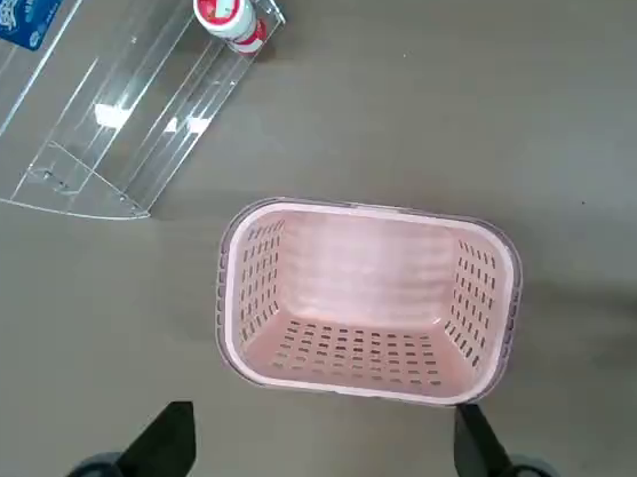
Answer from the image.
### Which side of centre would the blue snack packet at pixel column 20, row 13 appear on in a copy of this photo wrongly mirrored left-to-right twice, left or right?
left

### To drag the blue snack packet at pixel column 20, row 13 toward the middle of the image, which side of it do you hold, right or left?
right

